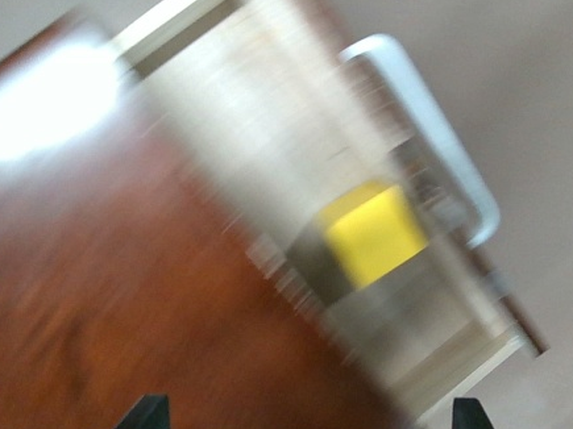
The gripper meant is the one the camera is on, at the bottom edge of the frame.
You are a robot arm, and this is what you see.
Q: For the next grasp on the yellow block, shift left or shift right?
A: right
